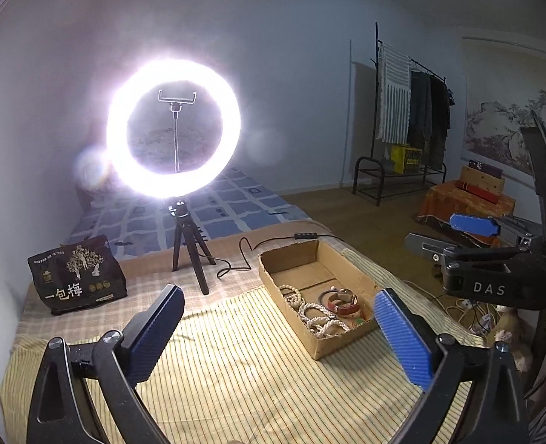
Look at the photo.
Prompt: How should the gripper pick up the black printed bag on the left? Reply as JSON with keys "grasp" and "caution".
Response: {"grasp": "pinch the top edge of the bag and lift slowly", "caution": "use light force, the packaging looks soft and could be crushed or torn"}

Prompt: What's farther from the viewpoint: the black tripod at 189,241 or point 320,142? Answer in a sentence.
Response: Comparing how far the black tripod at 189,241 and point 320,142 are from the camera, the farther is point 320,142.

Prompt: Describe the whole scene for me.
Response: A lit ring light on a small tripod stands on a cloth-covered surface, with a black printed bag to its left and an open cardboard box holding rope-like items to its right. Gripper jaws with blue pads reach in from the bottom, and another arm marked DAS is at the right. Behind are a blue patterned bed-like surface, a clothes rack and a wall hanging.

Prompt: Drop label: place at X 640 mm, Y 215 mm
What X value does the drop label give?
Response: The label gives an X value of 640 mm.

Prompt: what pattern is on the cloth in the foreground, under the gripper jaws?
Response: thin stripes

